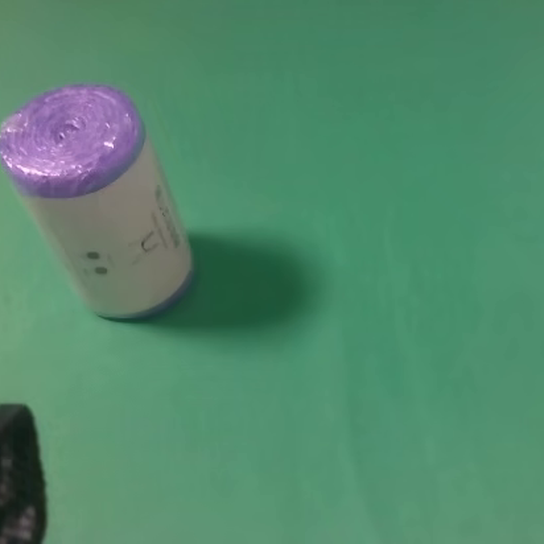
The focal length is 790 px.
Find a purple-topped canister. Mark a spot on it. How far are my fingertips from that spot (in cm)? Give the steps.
Where the fingertips would meet: at (346, 436), depth ≈ 12.0 cm
Purple-topped canister: at (97, 201), depth ≈ 35.5 cm
Forward = object depth - fingertip depth = 35.5 - 12.0 = 23.5 cm
Right of the fingertips ≈ -10.2 cm
Down from the fingertips ≈ -4.4 cm
Distance = √(forward² + right² + down²) = √(23.5² + (-10.2)² + (-4.4)²) = 26.0 cm
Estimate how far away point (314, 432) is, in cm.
38.2
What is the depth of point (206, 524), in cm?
35.7
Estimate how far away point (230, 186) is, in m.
0.492
